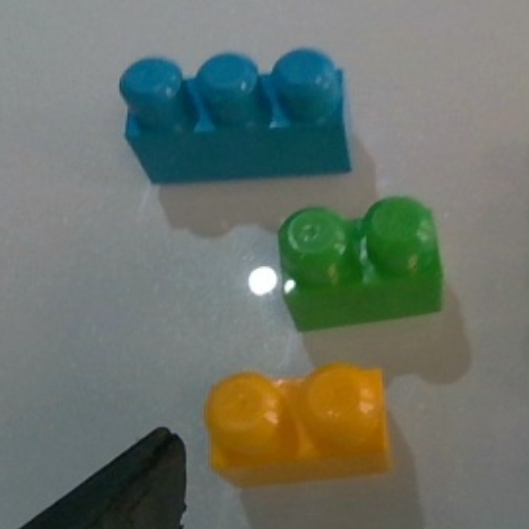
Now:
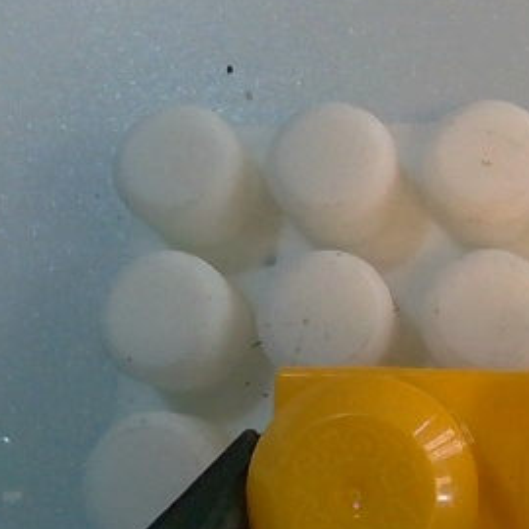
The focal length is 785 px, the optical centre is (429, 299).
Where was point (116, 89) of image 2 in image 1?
[527, 118]
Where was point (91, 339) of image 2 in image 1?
[524, 230]
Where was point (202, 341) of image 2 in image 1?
out of view
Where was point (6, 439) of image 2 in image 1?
[484, 271]
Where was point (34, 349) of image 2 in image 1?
[495, 232]
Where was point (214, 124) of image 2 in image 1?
out of view
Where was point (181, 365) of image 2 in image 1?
out of view
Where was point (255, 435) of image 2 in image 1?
on the gripper
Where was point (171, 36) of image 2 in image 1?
out of view
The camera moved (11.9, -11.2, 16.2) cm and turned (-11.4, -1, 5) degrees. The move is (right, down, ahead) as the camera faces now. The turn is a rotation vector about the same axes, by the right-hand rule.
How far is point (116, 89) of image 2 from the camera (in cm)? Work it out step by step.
Match in image 1: (527, 118)
Lens distortion: small
With the camera's turn undone = (527, 118) rotated by (11.4, 1, -5) degrees = (524, -67)
Parallax in x = 524 - 116 = 408 px
Pixels from centre = 524 - 429 = 95 px
Depth = (focal length * move right - pixels from centre * move ahead) / parallax = (785 * 11.9 - 95 * 16.2) / 408 = (9341.5 - 1539) / 408 = 7802.5 / 408 = 19.1 cm
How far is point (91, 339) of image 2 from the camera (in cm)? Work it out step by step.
Match in image 1: (524, 230)
Lens distortion: small
With the camera's turn undone = (524, 230) rotated by (11.4, 1, -5) degrees = (528, 58)
Parallax in x = 528 - 91 = 437 px
Pixels from centre = 528 - 429 = 99 px
Depth = (focal length * move right - pixels from centre * move ahead) / parallax = (785 * 11.9 - 99 * 16.2) / 437 = (9341.5 - 1603.8) / 437 = 7737.7 / 437 = 17.7 cm
